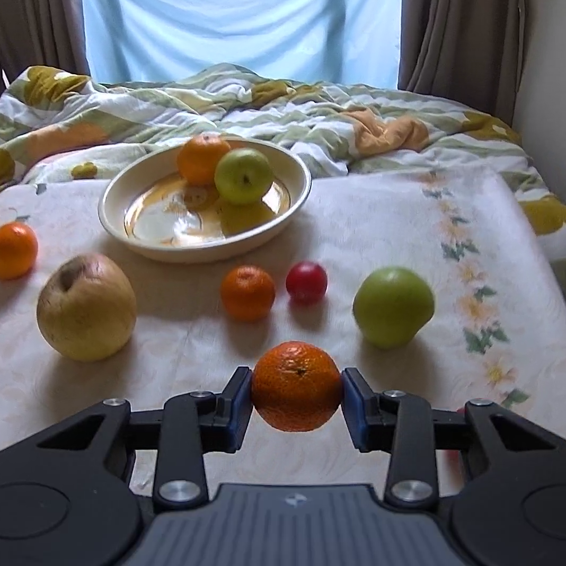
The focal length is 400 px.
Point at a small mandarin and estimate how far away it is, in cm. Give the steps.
Location: (247, 293)
Edges: (248, 265), (248, 322)
Span in the image = 322 - 265 = 57 px
Physical span ≈ 3.8 cm
Depth = focal length · physical span / span in the image = 400 · 3.8 / 57 = 26.7 cm
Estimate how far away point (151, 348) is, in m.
0.256
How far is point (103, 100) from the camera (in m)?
0.867
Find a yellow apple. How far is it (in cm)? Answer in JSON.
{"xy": [86, 306], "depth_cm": 21.2}
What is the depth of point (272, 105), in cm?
107.0
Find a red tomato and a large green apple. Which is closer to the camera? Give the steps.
Red tomato: at (306, 282), depth ≈ 27.5 cm
Large green apple: at (393, 306), depth ≈ 23.2 cm
Comparison: 23.2 < 27.5
Closer to the camera: large green apple
